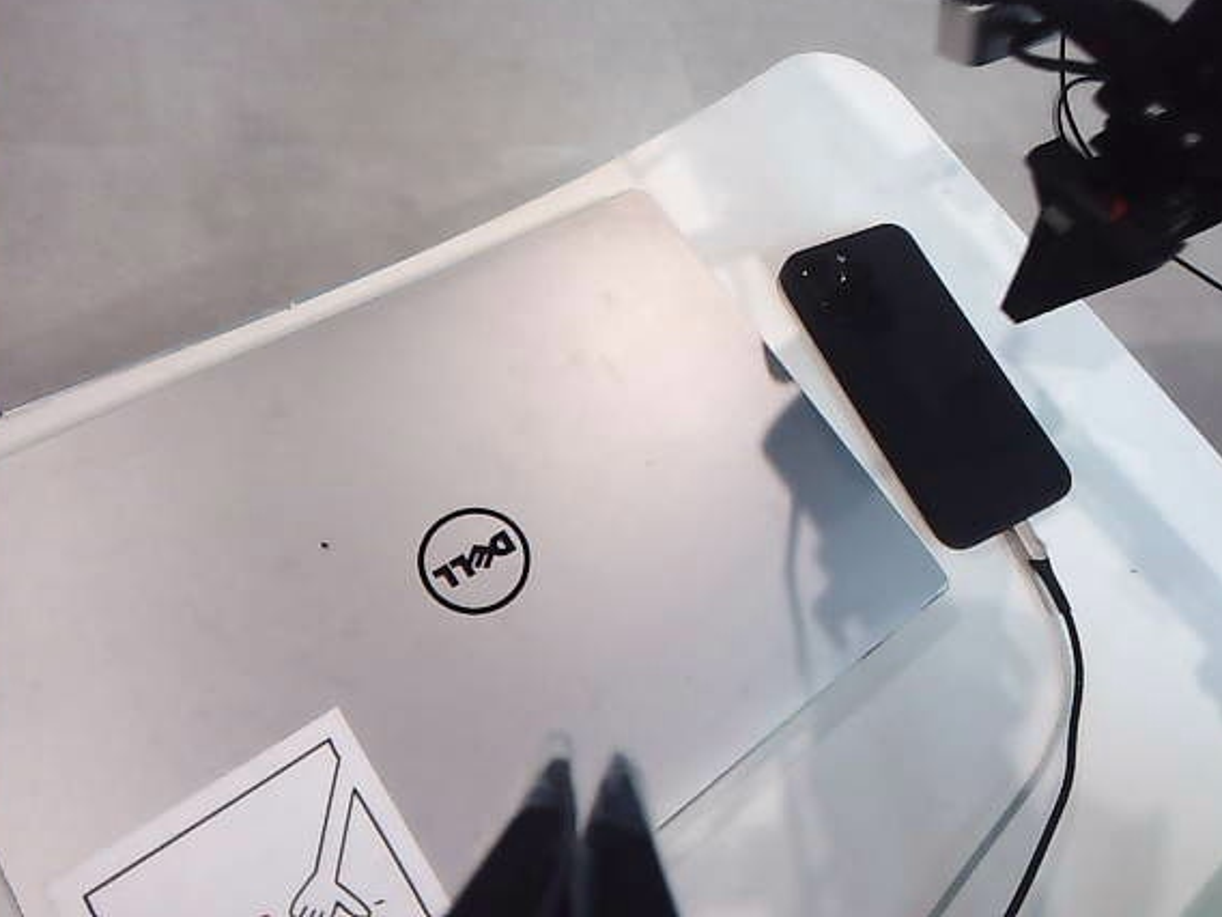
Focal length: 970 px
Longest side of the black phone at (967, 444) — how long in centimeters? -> 16.0 cm
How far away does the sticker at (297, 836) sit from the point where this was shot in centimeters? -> 30.4 cm
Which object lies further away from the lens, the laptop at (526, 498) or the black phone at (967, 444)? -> the black phone
